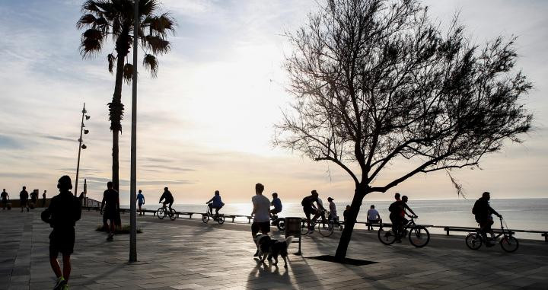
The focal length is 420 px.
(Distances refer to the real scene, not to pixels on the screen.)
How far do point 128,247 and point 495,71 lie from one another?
40.2ft

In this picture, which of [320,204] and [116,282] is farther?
[320,204]

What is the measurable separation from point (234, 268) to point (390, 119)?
569 centimetres

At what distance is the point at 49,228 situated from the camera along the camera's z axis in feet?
66.8

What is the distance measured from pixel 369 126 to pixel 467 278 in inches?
183

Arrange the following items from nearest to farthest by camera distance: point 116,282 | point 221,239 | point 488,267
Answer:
point 116,282 < point 488,267 < point 221,239

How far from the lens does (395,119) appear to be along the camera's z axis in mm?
11719

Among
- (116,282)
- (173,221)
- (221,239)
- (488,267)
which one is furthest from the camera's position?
(173,221)

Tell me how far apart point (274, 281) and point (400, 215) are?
8.20m

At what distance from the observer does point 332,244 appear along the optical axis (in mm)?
15992

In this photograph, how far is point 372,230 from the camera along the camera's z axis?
2344cm

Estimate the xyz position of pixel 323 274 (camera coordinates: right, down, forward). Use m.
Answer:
(1.11, 2.93, 9.59)

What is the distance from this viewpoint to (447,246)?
15250mm

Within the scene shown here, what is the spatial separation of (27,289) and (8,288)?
38 cm

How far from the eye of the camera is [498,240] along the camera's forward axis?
15562mm

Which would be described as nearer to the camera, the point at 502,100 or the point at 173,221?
the point at 502,100

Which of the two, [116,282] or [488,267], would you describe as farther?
[488,267]

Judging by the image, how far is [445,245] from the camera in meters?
15.7

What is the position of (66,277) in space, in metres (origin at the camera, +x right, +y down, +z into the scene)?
(-3.64, 2.32, 7.43)

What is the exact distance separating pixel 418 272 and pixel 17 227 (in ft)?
64.1

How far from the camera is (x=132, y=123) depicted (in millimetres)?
11375

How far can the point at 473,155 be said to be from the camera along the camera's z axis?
11.8 meters

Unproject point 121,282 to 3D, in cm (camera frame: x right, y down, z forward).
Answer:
(-299, 270, 830)
